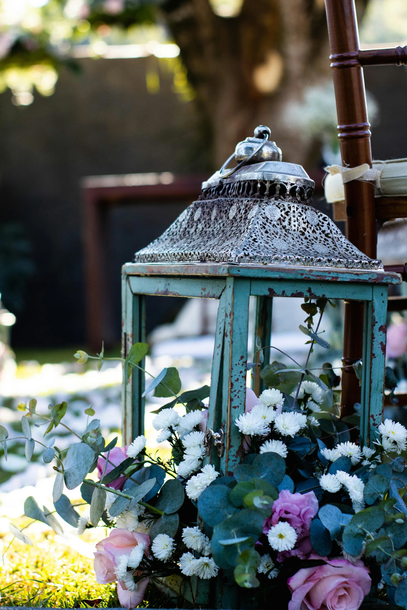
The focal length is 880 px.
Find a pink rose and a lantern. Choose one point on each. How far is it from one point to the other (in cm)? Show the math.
Pink rose: pixel (115, 551), depth ≈ 89.6 cm
Lantern: pixel (262, 265), depth ≈ 86.5 cm
Gap across the image ≈ 32.4 cm
Depth gap = 89.6 − 86.5 = 3.1 cm
Total distance = √(gap across the image² + depth gap²) = √(32.4² + 3.1²) = 32.5 cm
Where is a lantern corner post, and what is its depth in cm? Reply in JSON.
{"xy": [235, 368], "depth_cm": 85.1}
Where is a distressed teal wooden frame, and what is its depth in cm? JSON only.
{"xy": [237, 331], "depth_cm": 85.2}
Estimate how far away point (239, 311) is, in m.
0.851
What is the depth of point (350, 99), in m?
1.045
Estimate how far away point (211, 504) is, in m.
0.817
